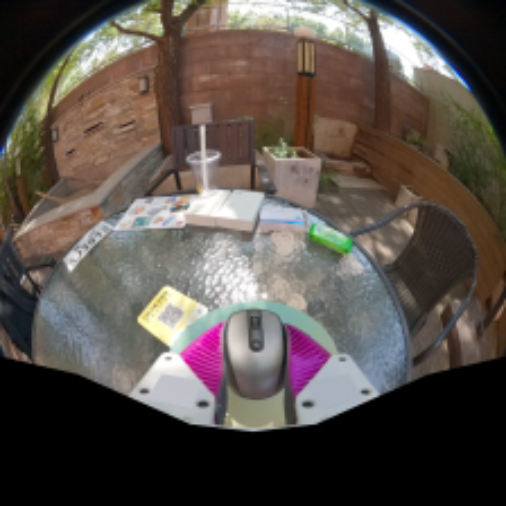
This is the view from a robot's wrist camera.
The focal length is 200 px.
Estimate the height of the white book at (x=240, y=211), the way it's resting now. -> 2.9 cm
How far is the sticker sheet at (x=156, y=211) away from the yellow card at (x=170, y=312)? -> 30.7 cm
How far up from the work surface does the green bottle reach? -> 1.9 cm
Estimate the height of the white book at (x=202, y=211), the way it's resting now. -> 3.3 cm
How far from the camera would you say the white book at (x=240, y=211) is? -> 41.5 cm
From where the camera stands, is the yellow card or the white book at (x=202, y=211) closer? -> the yellow card
